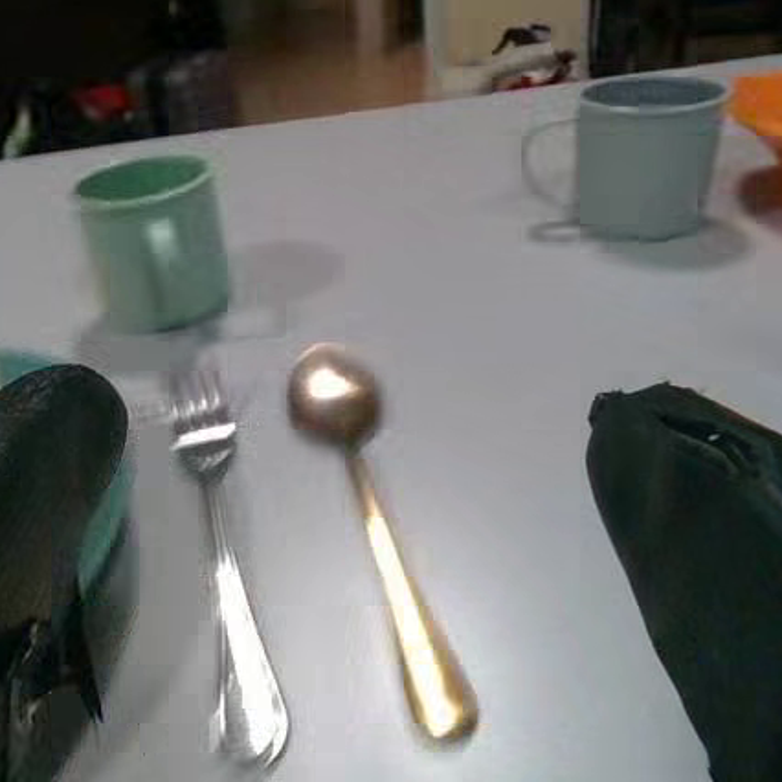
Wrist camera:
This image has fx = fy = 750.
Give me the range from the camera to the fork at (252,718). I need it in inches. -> Depth: 8.5in.
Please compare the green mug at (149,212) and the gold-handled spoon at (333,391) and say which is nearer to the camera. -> The gold-handled spoon is closer to the camera.
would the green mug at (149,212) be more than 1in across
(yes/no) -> yes
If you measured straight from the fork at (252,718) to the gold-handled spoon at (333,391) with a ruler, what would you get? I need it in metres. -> Best guess: 0.140m.
